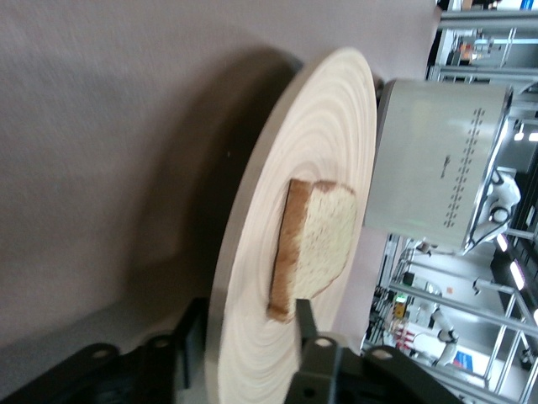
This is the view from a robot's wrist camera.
Q1. the move, not forward, that aims the claw at the bread @ column 320, row 210, in cm?
A1. right: 4.7 cm, up: 5.1 cm

Q2. Forward gap along the approach axis between gripper tips and the bread @ column 320, row 210, in cm?
A2. 8.5 cm

